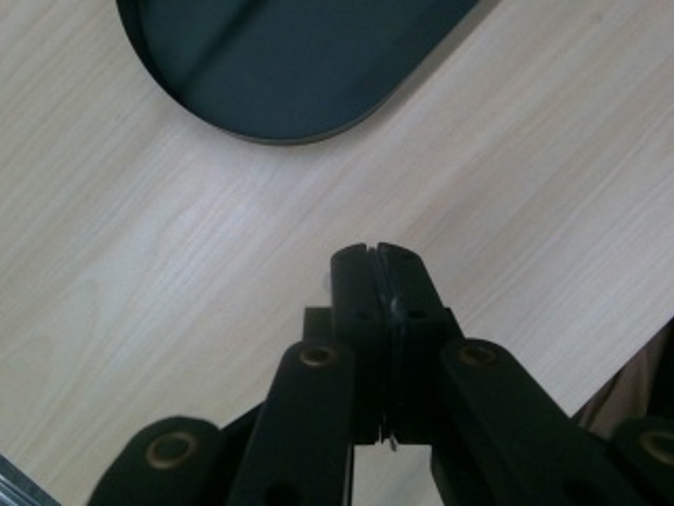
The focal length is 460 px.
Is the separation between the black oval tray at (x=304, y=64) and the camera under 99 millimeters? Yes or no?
No

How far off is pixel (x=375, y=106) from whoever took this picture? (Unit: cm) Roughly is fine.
24 centimeters

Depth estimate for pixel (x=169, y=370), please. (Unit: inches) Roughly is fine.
10 inches

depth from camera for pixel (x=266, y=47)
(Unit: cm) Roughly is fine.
24 centimeters

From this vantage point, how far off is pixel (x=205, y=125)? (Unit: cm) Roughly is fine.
24 centimeters

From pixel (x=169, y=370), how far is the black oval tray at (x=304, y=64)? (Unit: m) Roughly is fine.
0.18 meters

